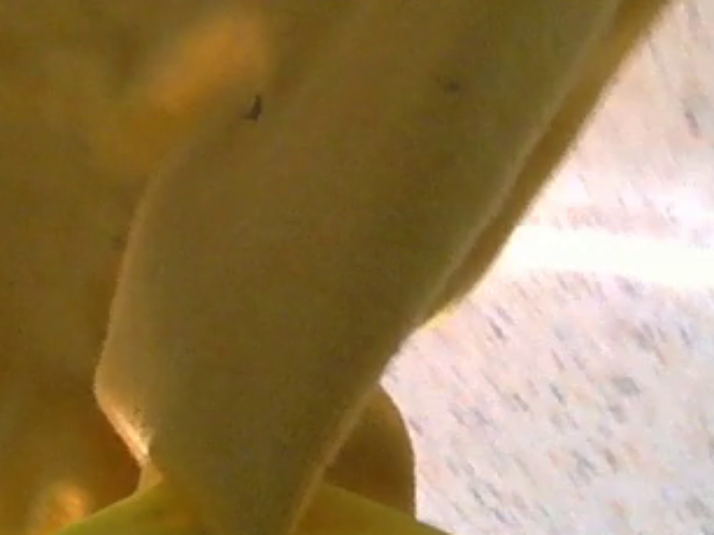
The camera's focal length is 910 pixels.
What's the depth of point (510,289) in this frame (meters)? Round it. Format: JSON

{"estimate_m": 0.25}

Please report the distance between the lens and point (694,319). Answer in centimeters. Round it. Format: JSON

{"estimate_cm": 23}

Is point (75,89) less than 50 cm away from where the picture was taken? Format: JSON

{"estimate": true}

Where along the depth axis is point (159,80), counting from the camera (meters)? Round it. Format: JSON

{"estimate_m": 0.20}

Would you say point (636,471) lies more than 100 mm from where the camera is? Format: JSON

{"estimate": true}

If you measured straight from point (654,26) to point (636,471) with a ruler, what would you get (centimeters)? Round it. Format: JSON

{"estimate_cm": 12}

